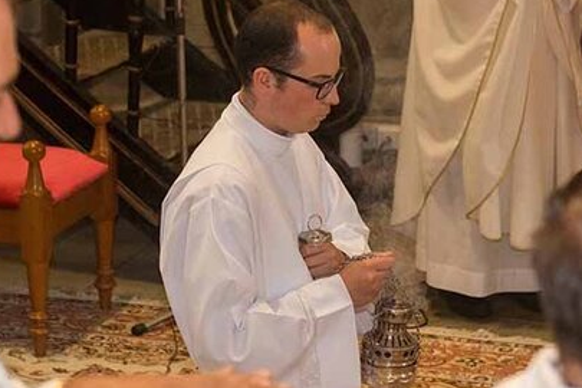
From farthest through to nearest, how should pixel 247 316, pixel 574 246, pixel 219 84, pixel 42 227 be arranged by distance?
pixel 219 84
pixel 42 227
pixel 247 316
pixel 574 246

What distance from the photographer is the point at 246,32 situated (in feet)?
14.0

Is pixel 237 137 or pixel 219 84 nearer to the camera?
pixel 237 137

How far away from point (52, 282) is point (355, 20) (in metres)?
1.50

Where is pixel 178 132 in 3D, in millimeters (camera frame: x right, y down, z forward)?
(-443, -242, 7823)

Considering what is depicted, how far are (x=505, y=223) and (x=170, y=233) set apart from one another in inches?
119

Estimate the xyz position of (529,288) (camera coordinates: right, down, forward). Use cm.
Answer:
(84, 33, 697)

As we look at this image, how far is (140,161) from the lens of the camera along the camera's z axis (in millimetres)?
7232

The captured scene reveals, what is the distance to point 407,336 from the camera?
5.23 metres

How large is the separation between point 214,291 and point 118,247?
383 centimetres

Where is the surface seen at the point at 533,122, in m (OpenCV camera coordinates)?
(0.84, -0.25, 6.84)

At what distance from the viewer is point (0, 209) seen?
21.6 feet

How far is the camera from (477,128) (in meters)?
6.82

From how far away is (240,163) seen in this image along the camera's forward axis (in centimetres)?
414

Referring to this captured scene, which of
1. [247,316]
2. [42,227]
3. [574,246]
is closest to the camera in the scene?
[574,246]

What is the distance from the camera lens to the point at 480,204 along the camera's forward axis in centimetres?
686

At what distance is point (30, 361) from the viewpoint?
256 inches

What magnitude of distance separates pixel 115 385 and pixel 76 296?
4555 millimetres

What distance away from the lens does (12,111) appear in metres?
2.36

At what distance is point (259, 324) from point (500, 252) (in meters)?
3.02

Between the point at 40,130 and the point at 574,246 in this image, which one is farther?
the point at 40,130

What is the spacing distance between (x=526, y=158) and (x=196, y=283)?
302cm

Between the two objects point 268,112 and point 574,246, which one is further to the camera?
point 268,112
